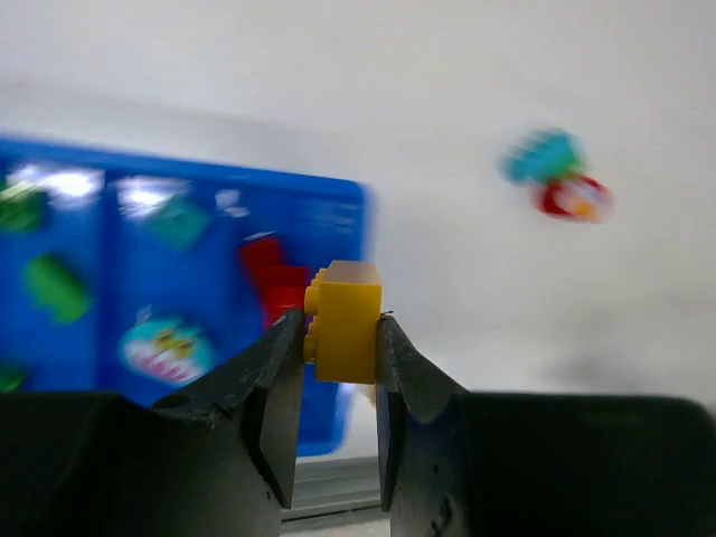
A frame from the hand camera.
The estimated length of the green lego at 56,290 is 4.8 cm.
